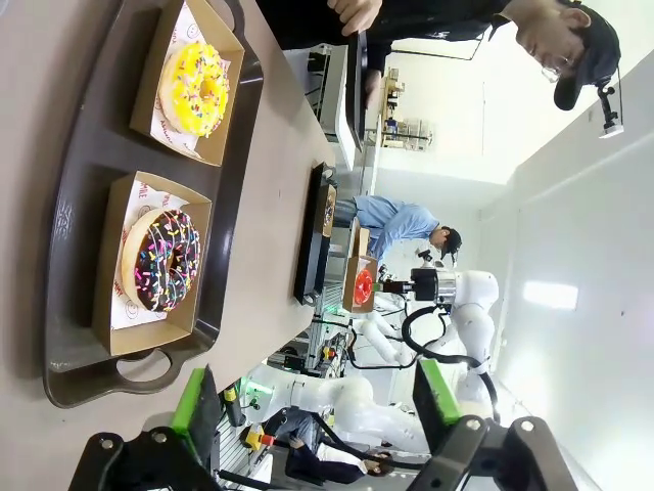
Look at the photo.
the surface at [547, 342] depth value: 250.7 centimetres
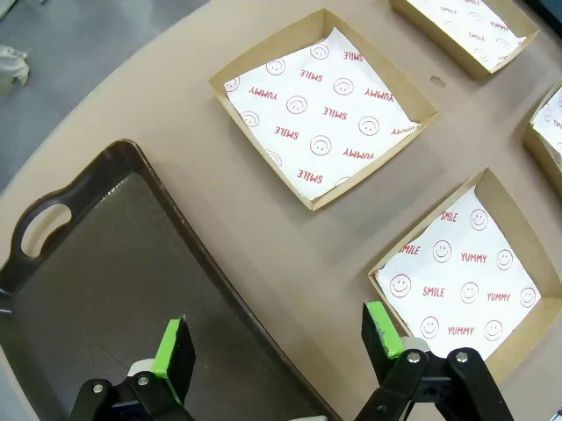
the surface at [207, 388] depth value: 23.0 centimetres
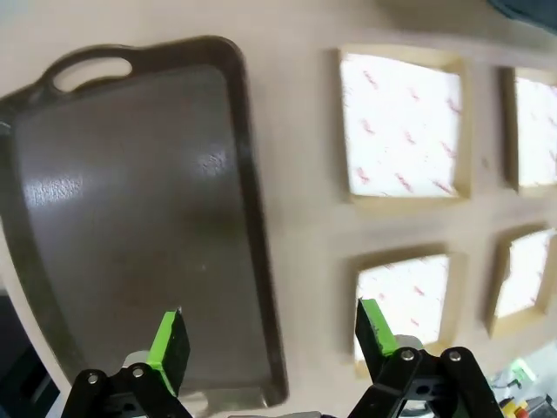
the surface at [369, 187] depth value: 29.1 centimetres
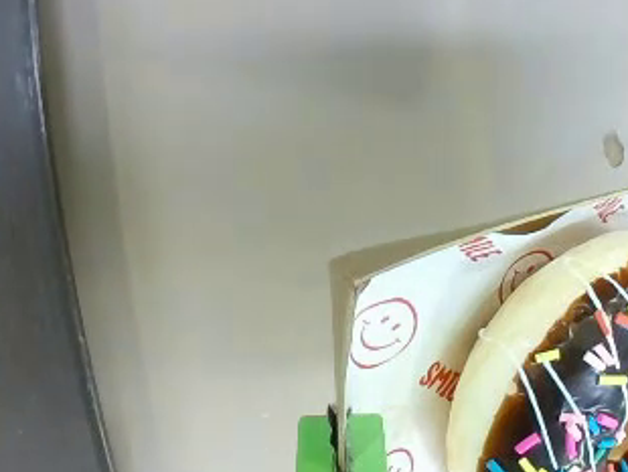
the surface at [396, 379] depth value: 16.1 centimetres
